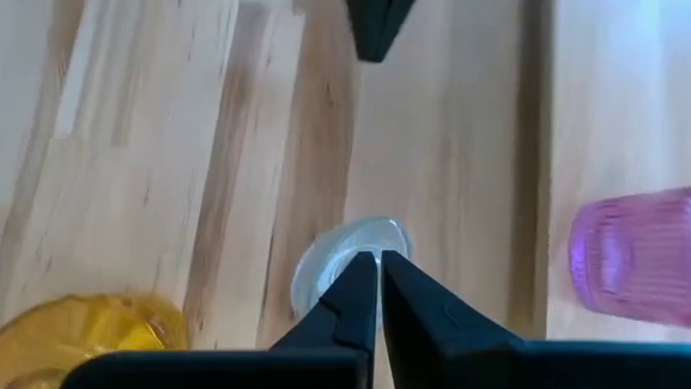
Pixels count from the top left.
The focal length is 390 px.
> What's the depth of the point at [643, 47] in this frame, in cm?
27.7 centimeters.
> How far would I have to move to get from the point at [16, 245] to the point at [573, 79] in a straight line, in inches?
13.7 inches.
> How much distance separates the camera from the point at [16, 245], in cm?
20.6 centimeters.
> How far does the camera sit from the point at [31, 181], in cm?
21.2 centimeters.
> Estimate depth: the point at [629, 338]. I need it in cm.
23.7 centimeters.
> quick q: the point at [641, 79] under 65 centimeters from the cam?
Yes.
